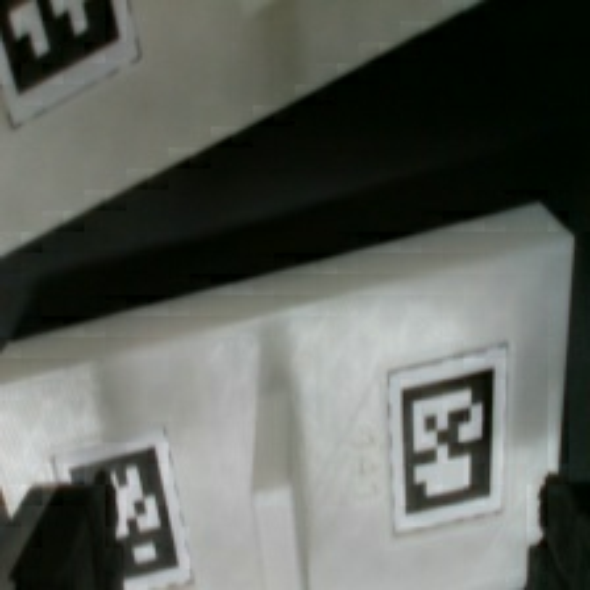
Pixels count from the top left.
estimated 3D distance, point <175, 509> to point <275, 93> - 0.061 m
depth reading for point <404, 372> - 0.095 m
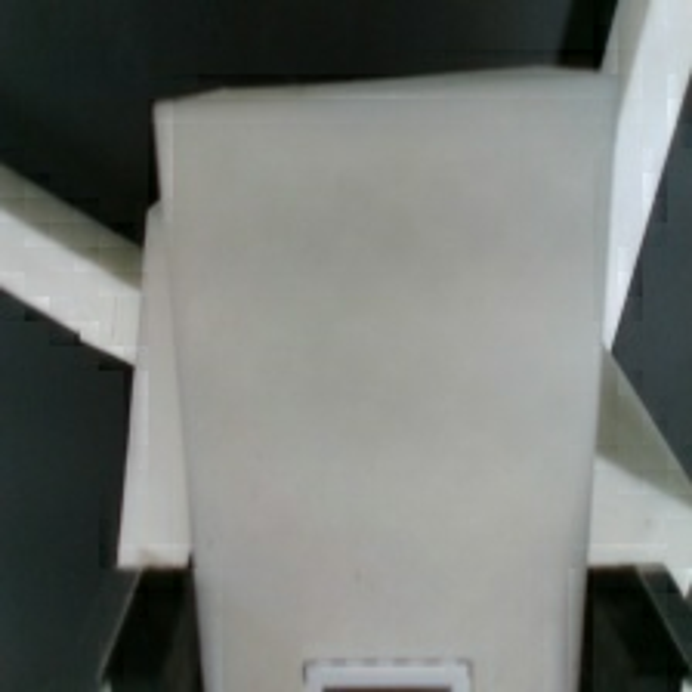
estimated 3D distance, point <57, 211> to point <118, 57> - 0.048 m
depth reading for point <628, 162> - 0.189 m
